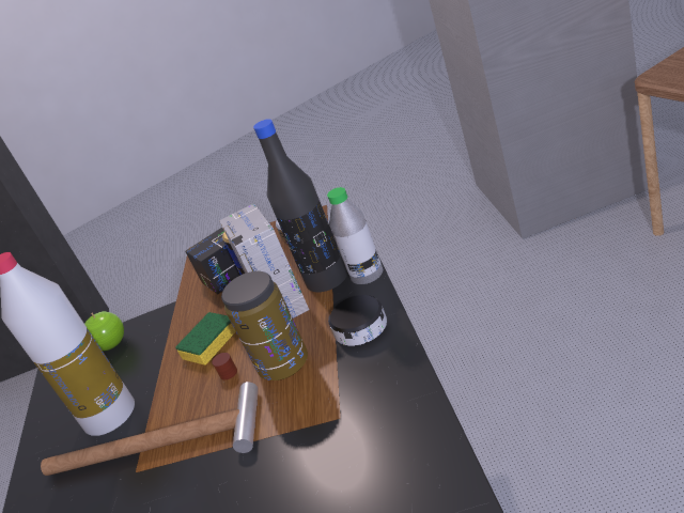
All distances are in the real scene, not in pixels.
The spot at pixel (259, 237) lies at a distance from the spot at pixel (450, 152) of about 71.3 inches.
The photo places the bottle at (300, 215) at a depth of 45.8 inches.
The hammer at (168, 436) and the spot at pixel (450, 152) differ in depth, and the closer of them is the hammer at (168, 436).
